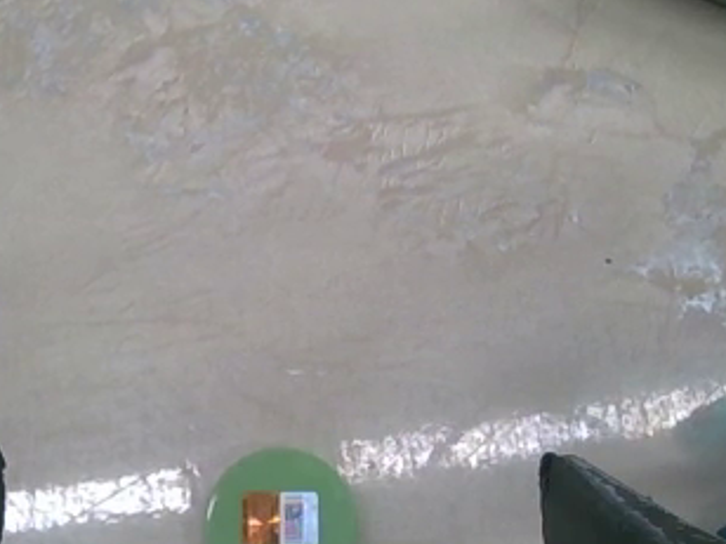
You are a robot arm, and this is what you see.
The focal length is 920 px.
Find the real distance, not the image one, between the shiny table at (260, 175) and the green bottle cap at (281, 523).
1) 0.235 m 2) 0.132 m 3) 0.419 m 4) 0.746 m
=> 2
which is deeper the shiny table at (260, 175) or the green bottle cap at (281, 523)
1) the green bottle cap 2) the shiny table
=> 2
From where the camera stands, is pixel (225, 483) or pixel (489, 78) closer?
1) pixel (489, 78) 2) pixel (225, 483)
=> 2
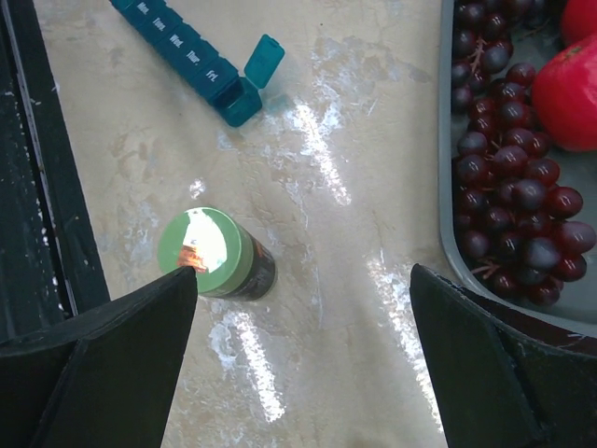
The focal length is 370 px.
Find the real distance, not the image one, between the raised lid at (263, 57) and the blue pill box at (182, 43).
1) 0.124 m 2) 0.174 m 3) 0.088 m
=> 3
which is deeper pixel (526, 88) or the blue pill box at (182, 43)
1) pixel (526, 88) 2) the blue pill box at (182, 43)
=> 2
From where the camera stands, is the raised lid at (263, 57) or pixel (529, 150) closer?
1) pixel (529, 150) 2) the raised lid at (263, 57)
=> 1
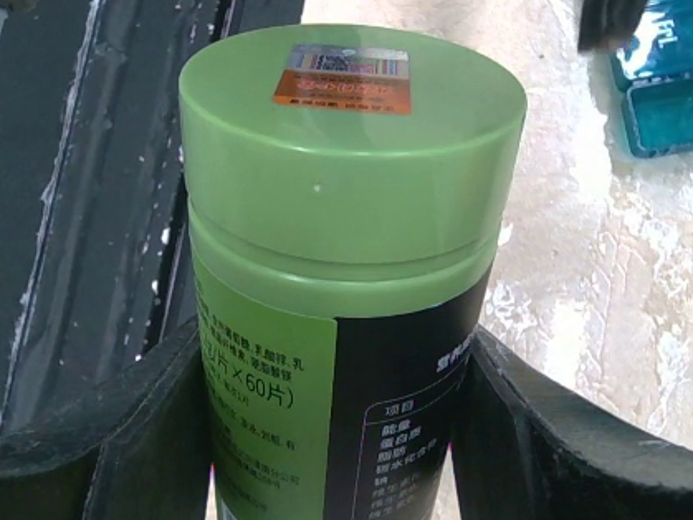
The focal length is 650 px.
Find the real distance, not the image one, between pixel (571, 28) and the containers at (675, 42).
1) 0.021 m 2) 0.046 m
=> 2
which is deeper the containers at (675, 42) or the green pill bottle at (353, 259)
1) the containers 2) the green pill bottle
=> 1
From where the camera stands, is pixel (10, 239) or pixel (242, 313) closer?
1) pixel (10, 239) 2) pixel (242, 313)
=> 2
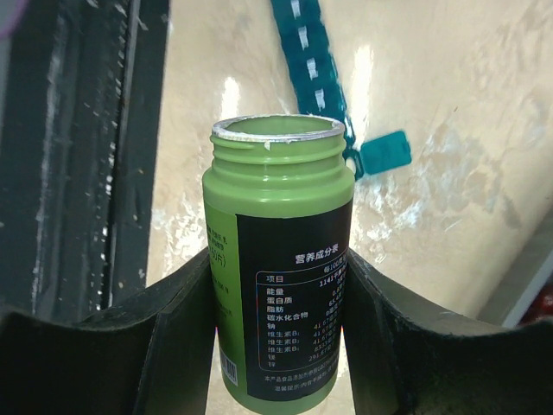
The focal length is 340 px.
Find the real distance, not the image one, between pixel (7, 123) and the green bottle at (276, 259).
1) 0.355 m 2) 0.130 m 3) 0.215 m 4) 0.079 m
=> 1
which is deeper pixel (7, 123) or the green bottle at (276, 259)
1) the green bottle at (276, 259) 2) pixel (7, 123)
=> 2
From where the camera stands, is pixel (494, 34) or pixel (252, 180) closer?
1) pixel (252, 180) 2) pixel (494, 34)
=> 1
